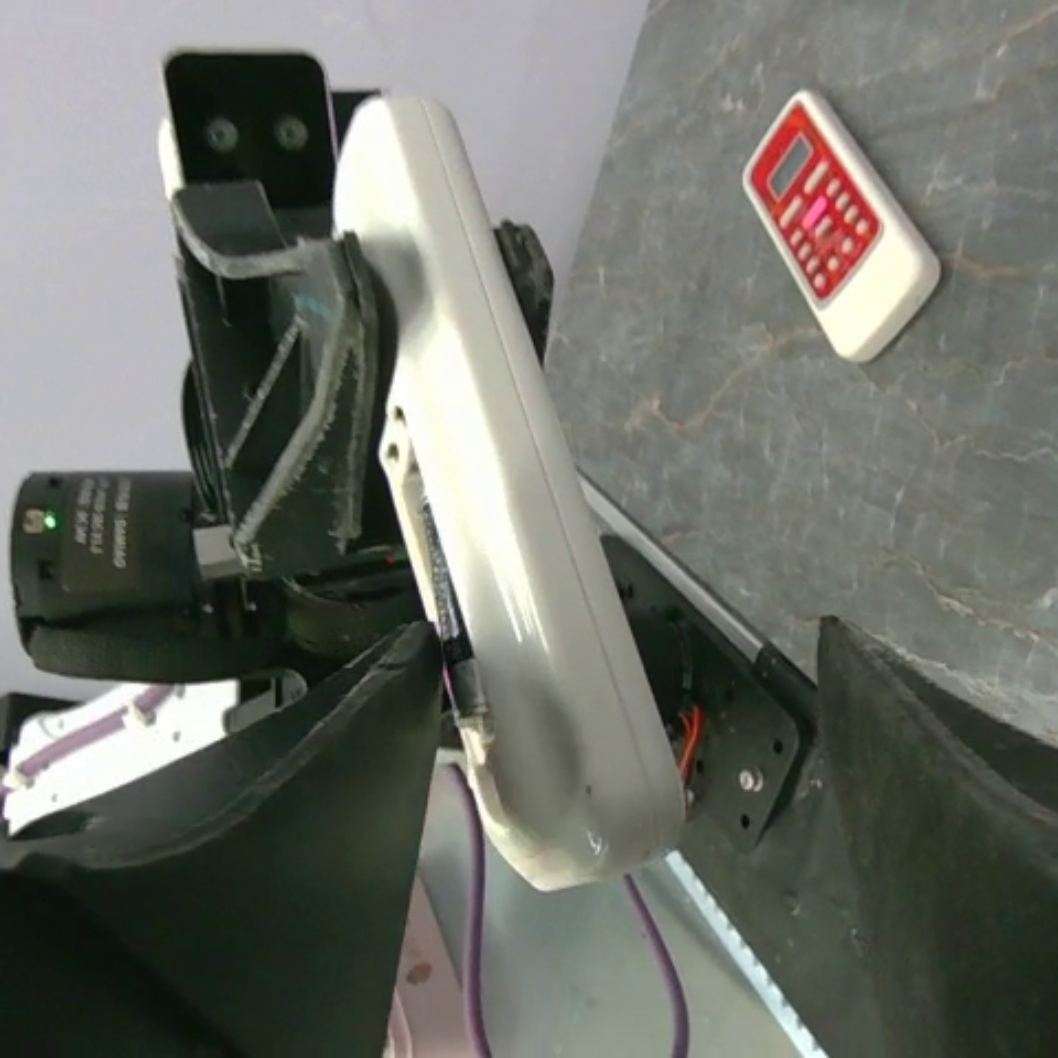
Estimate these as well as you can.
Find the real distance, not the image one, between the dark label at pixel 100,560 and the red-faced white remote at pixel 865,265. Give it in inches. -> About 11.7 in.
